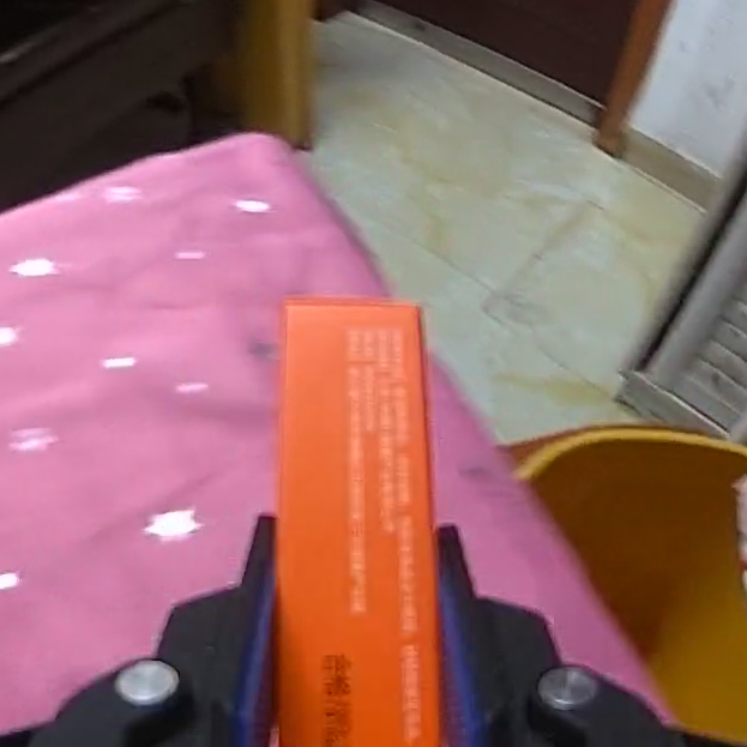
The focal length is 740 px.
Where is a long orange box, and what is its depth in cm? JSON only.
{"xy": [359, 724], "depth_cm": 9.1}
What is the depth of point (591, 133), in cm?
159.3
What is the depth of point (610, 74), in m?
1.48
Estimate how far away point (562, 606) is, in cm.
20.2
